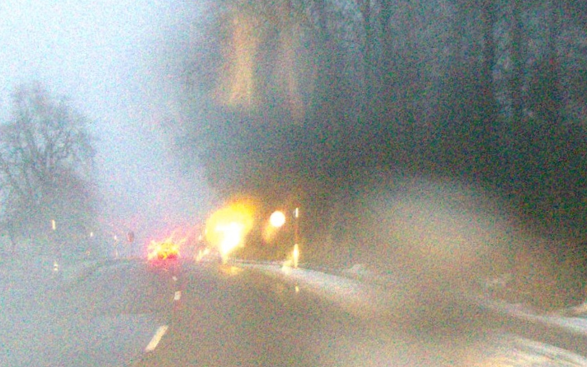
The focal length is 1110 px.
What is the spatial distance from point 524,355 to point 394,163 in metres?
32.8

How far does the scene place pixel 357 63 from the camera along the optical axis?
49.0 meters

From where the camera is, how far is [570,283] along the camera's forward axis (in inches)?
1162

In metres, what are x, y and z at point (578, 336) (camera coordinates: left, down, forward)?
(-4.25, 2.18, 16.57)

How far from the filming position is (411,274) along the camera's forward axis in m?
37.4

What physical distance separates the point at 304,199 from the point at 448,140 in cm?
681

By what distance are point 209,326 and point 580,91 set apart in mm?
13807

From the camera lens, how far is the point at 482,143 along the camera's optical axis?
42.0 m

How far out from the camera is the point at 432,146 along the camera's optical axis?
40.9 meters

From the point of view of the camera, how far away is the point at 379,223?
46040mm

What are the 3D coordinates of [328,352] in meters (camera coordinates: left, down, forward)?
(-0.45, 2.13, 14.52)

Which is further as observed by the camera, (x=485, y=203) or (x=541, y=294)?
(x=485, y=203)

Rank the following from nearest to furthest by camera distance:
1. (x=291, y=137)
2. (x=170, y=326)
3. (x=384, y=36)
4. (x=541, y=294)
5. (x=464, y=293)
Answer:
1. (x=170, y=326)
2. (x=541, y=294)
3. (x=464, y=293)
4. (x=384, y=36)
5. (x=291, y=137)

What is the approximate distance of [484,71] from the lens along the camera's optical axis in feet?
138

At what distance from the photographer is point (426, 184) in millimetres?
40617

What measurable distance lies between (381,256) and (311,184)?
5.90 m

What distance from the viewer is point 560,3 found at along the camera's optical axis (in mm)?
22341

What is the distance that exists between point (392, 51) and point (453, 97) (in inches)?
307

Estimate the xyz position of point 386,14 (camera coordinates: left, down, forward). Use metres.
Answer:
(-4.06, -7.03, 48.98)

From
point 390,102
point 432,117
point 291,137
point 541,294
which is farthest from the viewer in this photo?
point 291,137

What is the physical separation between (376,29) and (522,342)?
35.0 metres

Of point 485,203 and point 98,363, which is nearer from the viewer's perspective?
point 98,363

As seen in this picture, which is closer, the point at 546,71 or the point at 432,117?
the point at 546,71
